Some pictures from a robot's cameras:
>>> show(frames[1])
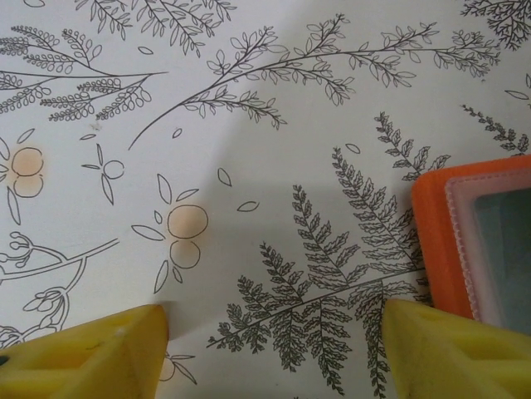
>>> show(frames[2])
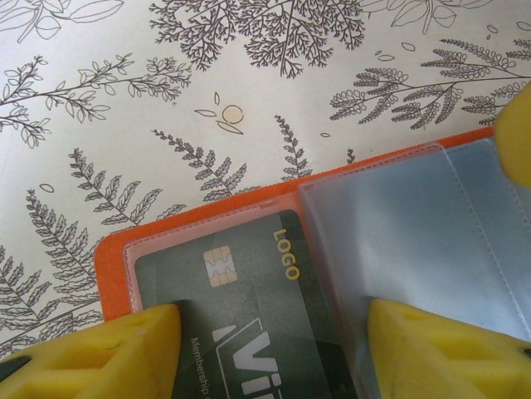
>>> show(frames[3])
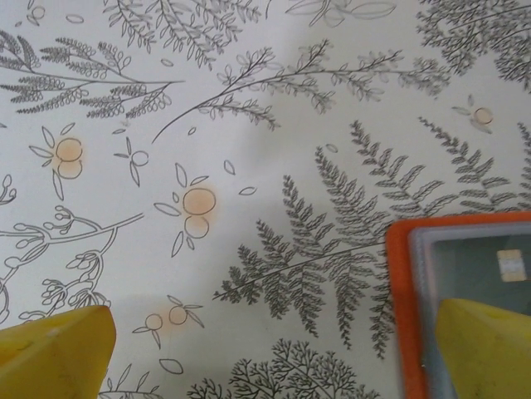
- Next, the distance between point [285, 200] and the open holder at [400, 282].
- 54 mm
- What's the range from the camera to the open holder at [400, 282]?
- 122 mm
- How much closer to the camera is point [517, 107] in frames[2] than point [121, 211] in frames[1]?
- 38 mm
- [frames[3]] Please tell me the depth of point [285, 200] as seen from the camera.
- 129 mm
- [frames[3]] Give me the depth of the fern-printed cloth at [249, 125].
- 135 mm
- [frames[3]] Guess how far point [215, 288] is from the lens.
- 122 mm
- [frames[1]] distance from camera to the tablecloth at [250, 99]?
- 110 mm
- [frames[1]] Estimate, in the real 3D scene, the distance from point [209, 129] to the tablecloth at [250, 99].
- 17 mm
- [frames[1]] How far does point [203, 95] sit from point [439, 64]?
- 83 mm
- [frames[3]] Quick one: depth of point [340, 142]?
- 134 mm
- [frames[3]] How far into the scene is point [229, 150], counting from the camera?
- 133 mm
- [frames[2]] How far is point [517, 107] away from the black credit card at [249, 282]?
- 78 mm
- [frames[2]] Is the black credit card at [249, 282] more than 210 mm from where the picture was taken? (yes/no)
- No
